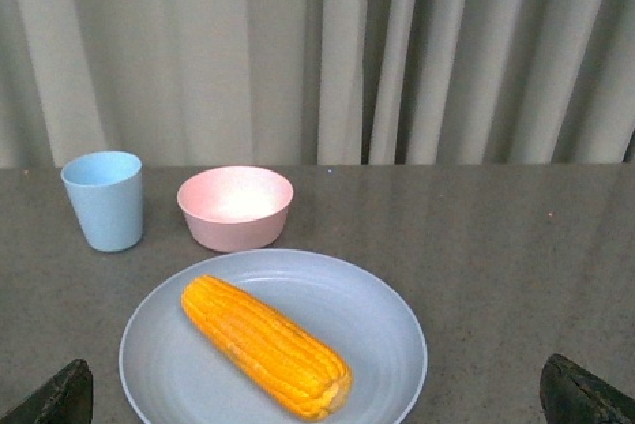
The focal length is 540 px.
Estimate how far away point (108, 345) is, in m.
0.43
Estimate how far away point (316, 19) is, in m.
0.64
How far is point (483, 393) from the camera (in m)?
0.39
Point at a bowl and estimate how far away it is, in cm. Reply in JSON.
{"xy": [235, 206], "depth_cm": 60.5}
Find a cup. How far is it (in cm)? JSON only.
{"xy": [108, 231], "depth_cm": 52.8}
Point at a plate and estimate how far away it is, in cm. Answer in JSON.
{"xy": [186, 390], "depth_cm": 38.5}
